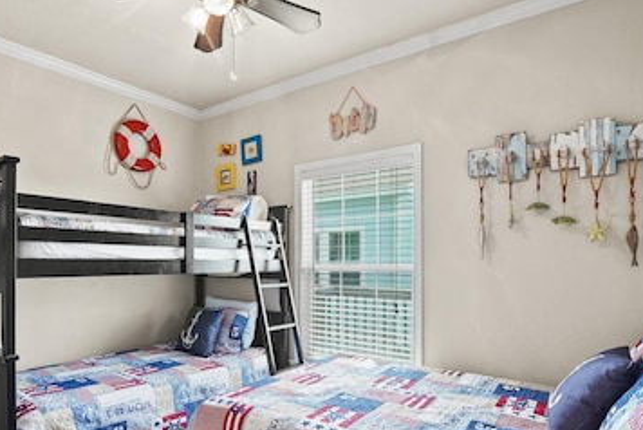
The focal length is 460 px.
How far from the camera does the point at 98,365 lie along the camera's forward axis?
284 cm

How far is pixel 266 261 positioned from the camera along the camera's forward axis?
3471mm

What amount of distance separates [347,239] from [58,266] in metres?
1.99

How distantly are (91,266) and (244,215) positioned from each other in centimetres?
124

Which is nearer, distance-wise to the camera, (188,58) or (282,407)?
(282,407)

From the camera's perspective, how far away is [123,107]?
143 inches

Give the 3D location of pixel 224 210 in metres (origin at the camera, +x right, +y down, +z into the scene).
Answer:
(-0.77, -0.02, 3.50)

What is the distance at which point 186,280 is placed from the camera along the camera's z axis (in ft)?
13.1

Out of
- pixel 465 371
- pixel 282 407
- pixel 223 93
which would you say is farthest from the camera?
pixel 223 93

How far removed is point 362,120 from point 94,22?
71.5 inches

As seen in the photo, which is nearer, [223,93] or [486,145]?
[486,145]

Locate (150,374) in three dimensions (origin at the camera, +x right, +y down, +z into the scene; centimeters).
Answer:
(-108, 101, 266)

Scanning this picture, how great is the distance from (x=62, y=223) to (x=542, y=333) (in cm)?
269

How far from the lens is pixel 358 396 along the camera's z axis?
2153 millimetres

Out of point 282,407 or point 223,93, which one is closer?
point 282,407

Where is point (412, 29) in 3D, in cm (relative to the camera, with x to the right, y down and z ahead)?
(53, -112, 308)

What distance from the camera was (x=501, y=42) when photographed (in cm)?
295

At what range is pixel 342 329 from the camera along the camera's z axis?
3406 millimetres

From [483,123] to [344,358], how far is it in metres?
1.68

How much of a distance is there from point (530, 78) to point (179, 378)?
2.70 metres

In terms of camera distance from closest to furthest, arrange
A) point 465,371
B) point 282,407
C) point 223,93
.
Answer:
point 282,407
point 465,371
point 223,93

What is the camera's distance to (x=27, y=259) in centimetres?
204

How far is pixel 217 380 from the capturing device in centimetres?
286
